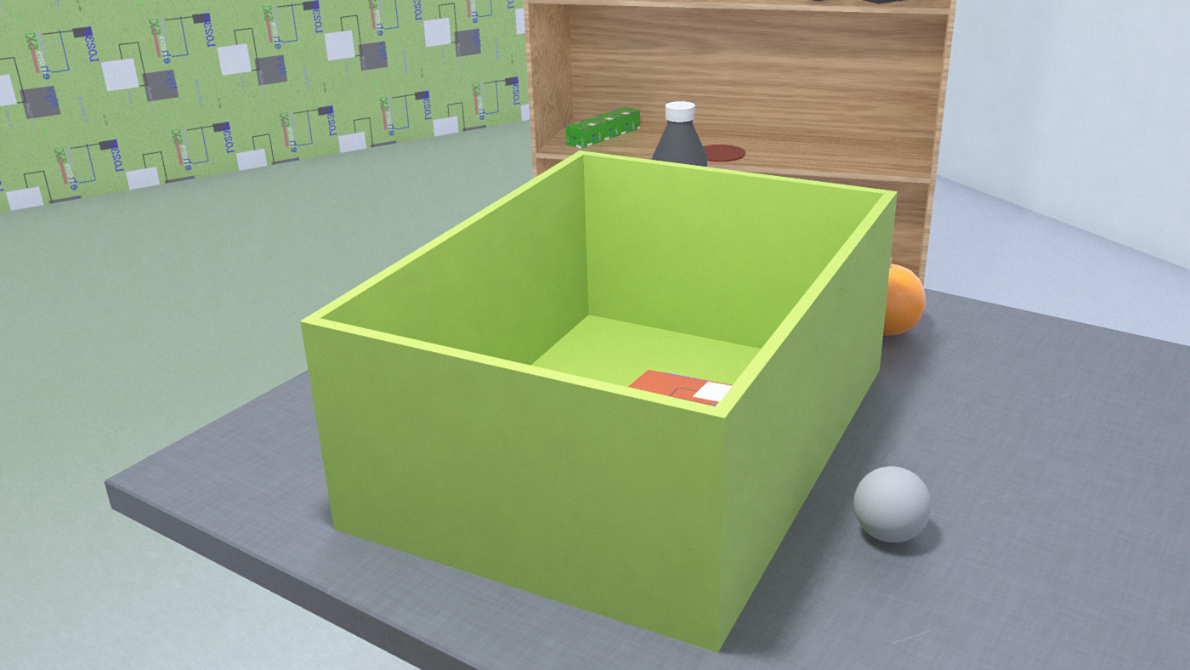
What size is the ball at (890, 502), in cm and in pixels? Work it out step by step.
Actual span ~ 5.1 cm
Edges: (865, 477), (919, 531)
Span in the image = sqrt((919 - 865)**2 + (531 - 477)**2) = 76 px
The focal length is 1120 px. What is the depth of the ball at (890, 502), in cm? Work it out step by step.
Depth = focal length * actual span / span in the image = 1120 * 5.1 / 76 = 75.2 cm
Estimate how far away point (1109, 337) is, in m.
1.05
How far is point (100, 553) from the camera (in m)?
2.17
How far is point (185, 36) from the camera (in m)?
3.99
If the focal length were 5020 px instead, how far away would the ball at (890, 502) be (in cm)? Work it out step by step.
Depth = focal length * actual span / span in the image = 5020 * 5.1 / 76 = 336.9 cm
